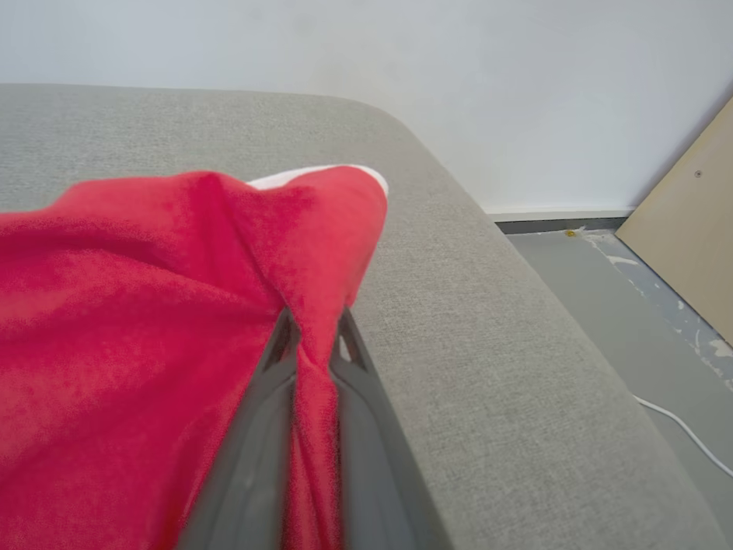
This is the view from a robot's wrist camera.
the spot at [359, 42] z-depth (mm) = 516
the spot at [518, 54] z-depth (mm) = 599
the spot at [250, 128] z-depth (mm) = 302
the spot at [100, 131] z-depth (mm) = 244
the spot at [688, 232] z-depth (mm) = 855
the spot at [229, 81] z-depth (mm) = 489
